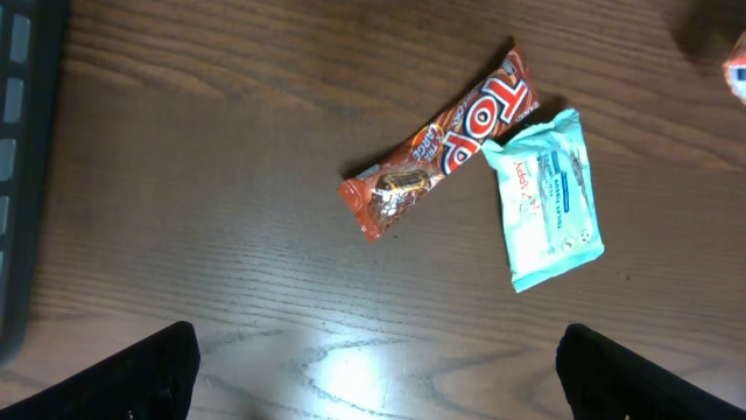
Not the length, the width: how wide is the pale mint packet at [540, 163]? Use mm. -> Roughly 70 mm.
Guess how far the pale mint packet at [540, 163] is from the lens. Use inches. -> Roughly 11.0 in.
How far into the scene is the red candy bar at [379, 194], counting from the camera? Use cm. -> Roughly 28.3 cm.
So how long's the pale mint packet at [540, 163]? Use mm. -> Roughly 121 mm.
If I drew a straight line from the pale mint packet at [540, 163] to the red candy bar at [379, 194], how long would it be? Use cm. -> Roughly 12.1 cm.
